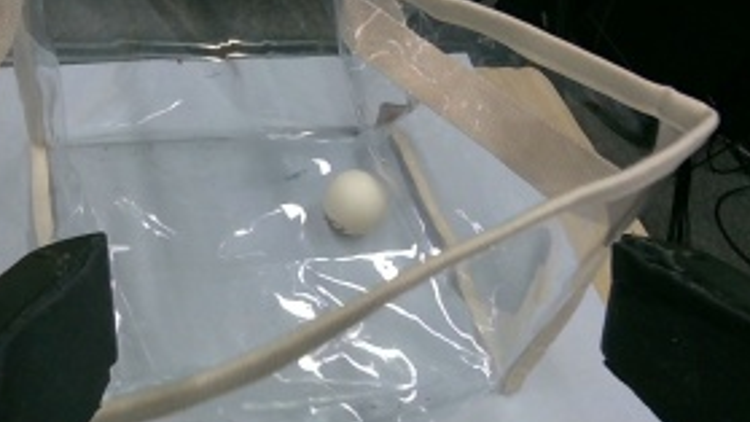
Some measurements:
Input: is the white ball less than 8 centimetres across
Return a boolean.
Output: true
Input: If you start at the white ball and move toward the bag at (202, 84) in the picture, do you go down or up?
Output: up
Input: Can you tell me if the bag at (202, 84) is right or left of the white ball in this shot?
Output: left
